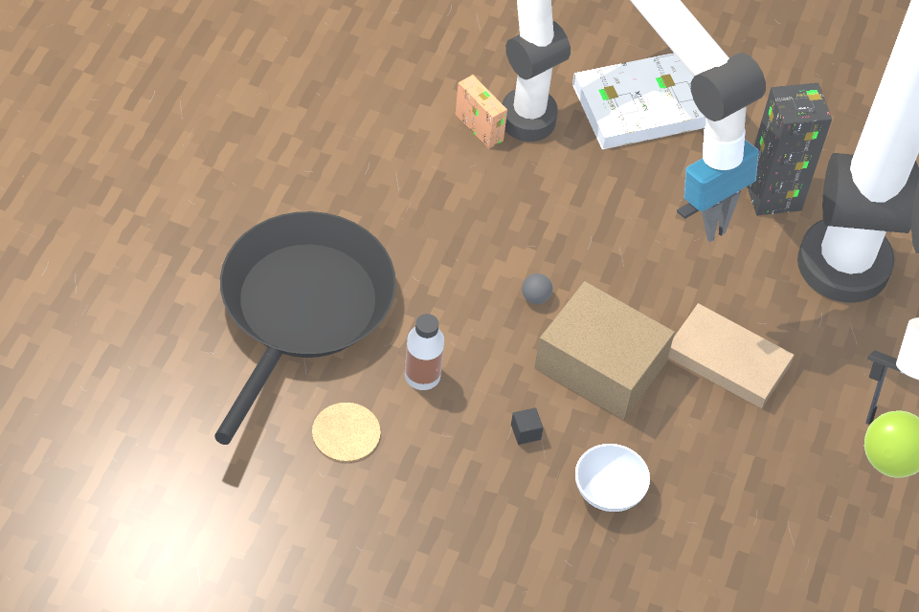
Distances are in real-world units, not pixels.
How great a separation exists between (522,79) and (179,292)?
579mm

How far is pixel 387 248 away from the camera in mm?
2847

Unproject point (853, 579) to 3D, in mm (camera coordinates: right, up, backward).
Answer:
(506, -352, -2590)

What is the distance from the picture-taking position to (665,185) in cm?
294.5

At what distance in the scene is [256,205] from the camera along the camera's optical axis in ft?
9.43

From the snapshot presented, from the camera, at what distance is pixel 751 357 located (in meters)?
2.75

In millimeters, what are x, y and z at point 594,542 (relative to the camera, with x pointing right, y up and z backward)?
(175, -305, -2596)

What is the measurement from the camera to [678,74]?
3.04 m

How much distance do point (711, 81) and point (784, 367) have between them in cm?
47.1

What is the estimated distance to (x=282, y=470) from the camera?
8.621 ft

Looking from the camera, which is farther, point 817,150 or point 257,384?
point 817,150

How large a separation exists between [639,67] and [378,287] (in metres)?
0.57

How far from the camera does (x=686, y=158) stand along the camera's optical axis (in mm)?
2977

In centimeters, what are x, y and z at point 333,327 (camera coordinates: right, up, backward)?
(-17.2, -2.9, -275.8)

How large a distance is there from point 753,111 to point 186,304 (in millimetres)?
911

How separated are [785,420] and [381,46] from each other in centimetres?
85.6

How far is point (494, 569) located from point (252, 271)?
56.2 centimetres

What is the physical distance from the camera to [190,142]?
293.3 cm

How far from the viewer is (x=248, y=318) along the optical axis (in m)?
2.76
